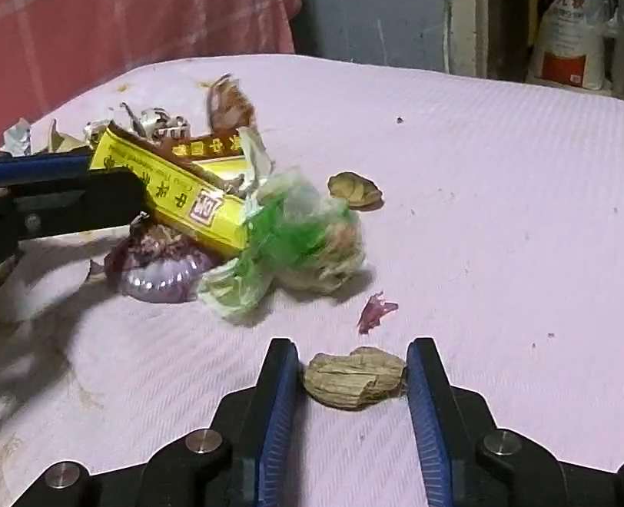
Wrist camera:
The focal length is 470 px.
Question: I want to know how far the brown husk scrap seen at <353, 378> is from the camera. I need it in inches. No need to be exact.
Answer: 4

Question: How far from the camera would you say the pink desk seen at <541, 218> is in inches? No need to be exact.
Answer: 6

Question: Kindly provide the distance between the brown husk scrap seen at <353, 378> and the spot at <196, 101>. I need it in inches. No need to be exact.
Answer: 9

